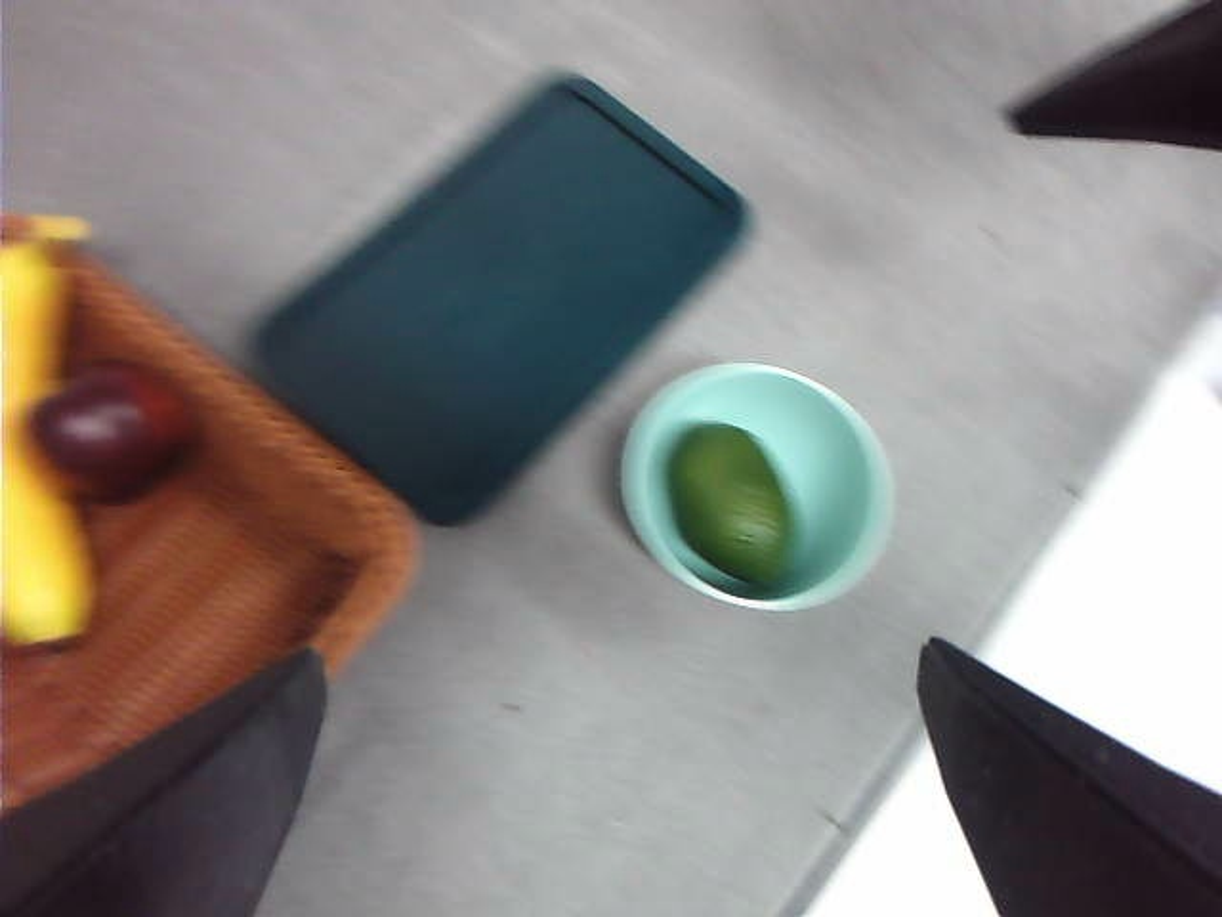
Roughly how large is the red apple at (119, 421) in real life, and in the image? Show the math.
Real size: about 6.0 cm
Edges: (63, 473), (163, 381)
Size in pixels = sqrt((163 - 63)^2 + (473 - 381)^2) = 136 px
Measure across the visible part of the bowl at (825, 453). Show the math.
Real size: about 11.7 cm
Edges: (734, 602), (781, 369)
Size in pixels = sqrt((781 - 734)^2 + (602 - 369)^2) = 238 px
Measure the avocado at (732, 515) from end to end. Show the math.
Real size: about 8.2 cm
Edges: (703, 426), (755, 584)
Size in pixels = sqrt((755 - 703)^2 + (584 - 426)^2) = 166 px
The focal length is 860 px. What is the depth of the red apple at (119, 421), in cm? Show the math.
Distance from the camera = focal length * real size / size in pixels = 860 * 6.0 / 136 = 37.9 cm
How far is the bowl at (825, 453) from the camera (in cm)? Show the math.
Distance from the camera = focal length * real size / size in pixels = 860 * 11.7 / 238 = 42.3 cm
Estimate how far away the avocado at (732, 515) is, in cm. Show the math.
Distance from the camera = focal length * real size / size in pixels = 860 * 8.2 / 166 = 42.5 cm
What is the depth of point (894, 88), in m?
0.557
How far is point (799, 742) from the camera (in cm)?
42.3
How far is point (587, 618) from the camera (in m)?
0.439
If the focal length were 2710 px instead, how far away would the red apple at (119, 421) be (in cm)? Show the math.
Distance from the camera = focal length * real size / size in pixels = 2710 * 6.0 / 136 = 119.6 cm
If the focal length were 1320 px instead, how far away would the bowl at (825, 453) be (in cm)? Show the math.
Distance from the camera = focal length * real size / size in pixels = 1320 * 11.7 / 238 = 64.9 cm
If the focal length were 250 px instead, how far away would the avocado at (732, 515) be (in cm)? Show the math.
Distance from the camera = focal length * real size / size in pixels = 250 * 8.2 / 166 = 12.3 cm
